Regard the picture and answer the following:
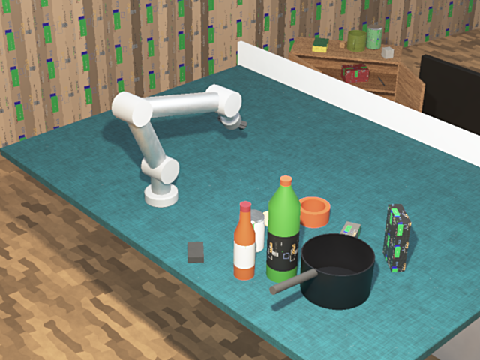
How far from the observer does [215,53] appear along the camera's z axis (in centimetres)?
546.6

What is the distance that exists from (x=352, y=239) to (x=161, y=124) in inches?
43.48

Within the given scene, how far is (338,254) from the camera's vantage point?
243.5 cm

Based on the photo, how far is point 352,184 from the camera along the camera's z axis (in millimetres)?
2871

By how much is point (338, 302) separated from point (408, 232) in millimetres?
290

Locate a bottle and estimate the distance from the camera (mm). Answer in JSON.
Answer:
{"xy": [244, 244], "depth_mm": 2342}

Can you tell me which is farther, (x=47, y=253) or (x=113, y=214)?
(x=47, y=253)

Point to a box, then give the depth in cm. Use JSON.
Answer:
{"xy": [396, 238], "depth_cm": 238.5}

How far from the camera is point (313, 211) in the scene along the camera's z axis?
271.3 cm

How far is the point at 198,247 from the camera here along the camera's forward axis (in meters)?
2.500

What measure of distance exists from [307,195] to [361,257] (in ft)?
1.495

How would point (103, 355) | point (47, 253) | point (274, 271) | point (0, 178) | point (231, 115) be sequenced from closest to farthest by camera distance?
1. point (274, 271)
2. point (231, 115)
3. point (103, 355)
4. point (47, 253)
5. point (0, 178)

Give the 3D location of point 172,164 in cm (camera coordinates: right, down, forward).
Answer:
(-21.2, -4.8, 267.8)

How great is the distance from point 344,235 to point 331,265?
0.109 meters

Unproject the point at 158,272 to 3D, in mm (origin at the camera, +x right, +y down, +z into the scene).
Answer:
(-373, 424, 3930)

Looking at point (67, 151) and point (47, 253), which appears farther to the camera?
point (47, 253)

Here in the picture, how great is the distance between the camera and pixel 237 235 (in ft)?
7.674

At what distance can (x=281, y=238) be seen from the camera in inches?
91.26

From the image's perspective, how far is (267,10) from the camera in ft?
18.200
